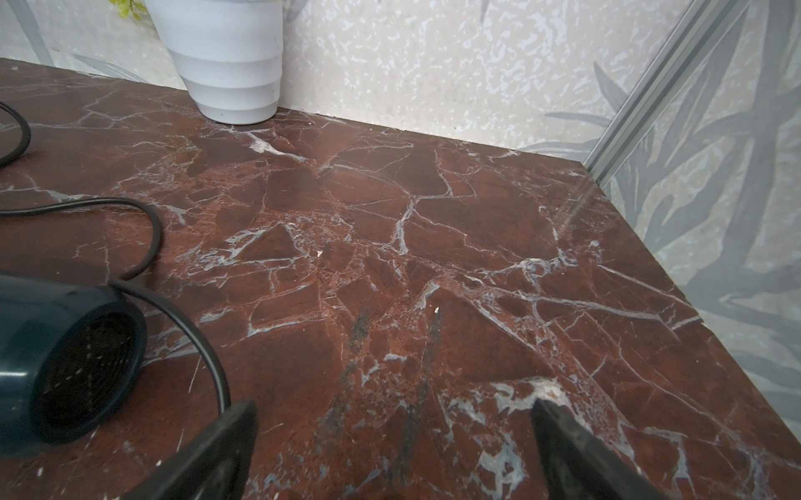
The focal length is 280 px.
Question: L/R offset to the dark teal hair dryer @ 73,337 from the tips?
Answer: 13.0 centimeters left.

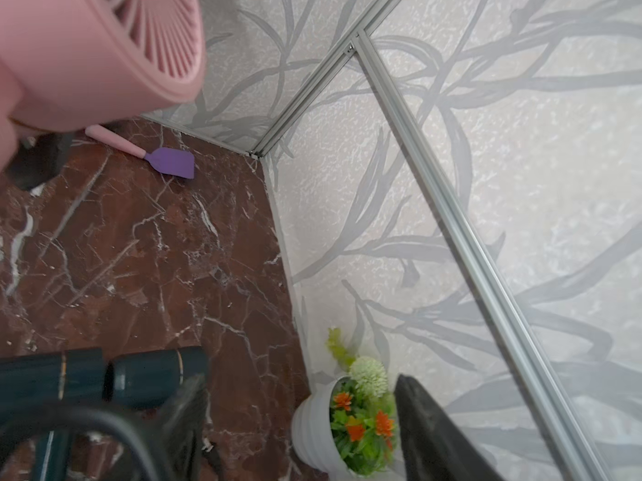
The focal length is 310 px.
Question: L/R offset to the pink hair dryer from the tips?
Answer: 4.9 centimeters left.

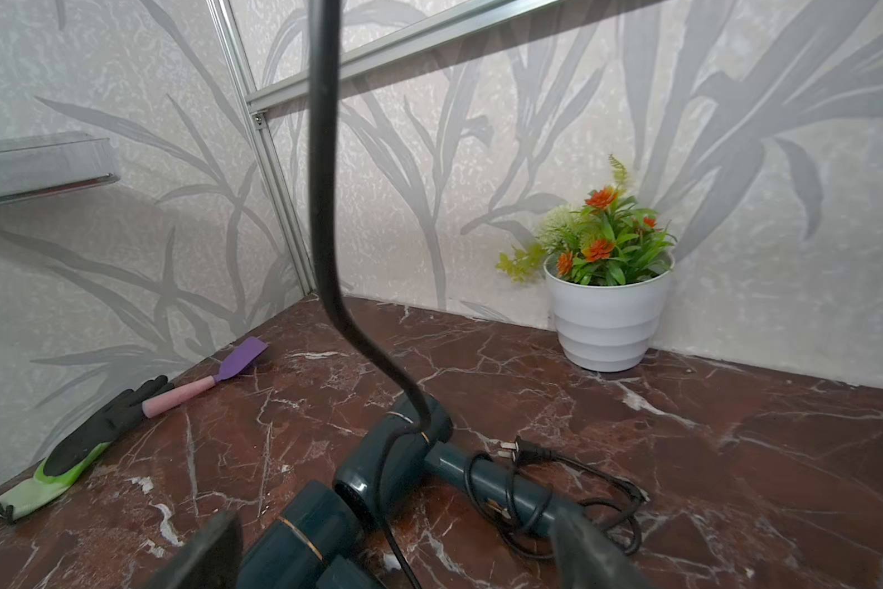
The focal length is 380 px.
Question: L/R offset to the flower pot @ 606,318 from the tips?
Answer: 22.8 centimeters right.

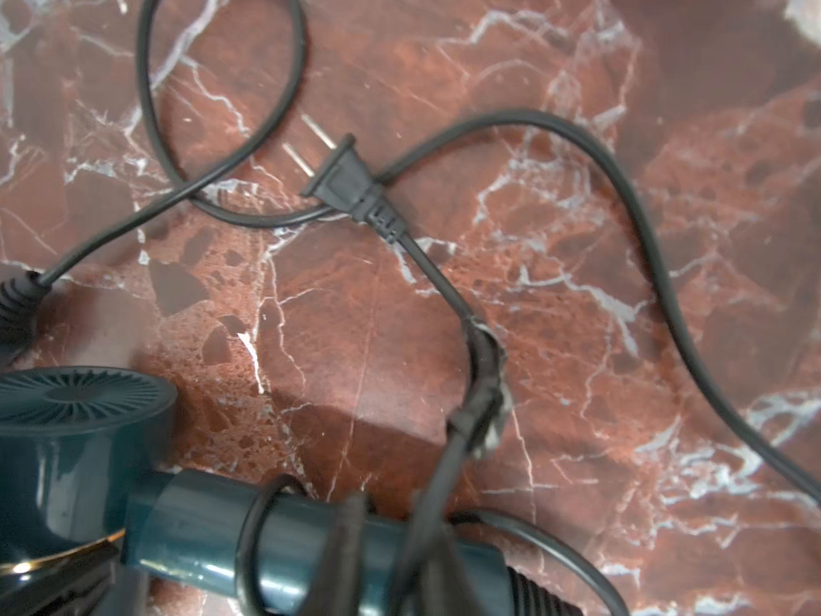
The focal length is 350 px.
Question: L/R offset to the plug @ 343,183 from the tips?
Answer: 1.8 centimeters left.

